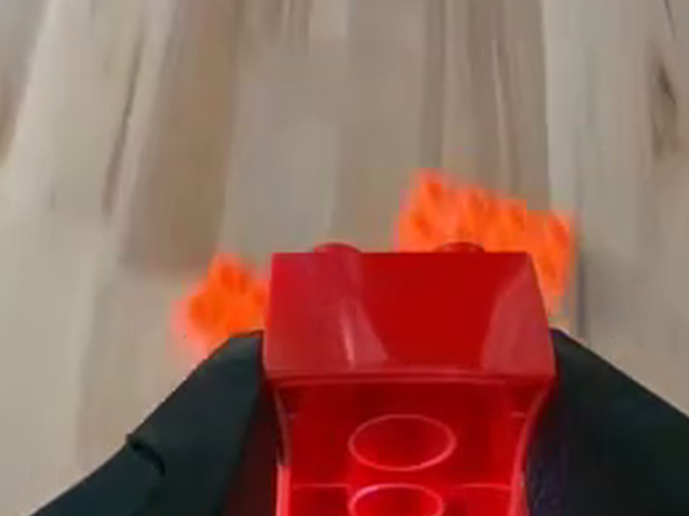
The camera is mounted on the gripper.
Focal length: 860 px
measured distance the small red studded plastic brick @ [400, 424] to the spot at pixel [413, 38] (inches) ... 12.1
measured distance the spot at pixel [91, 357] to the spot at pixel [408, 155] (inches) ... 5.9
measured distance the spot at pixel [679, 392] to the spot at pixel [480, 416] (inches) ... 10.2
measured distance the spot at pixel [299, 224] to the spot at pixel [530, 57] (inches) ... 5.1
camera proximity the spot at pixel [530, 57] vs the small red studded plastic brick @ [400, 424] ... small red studded plastic brick @ [400, 424]
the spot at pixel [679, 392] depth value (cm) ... 32.8
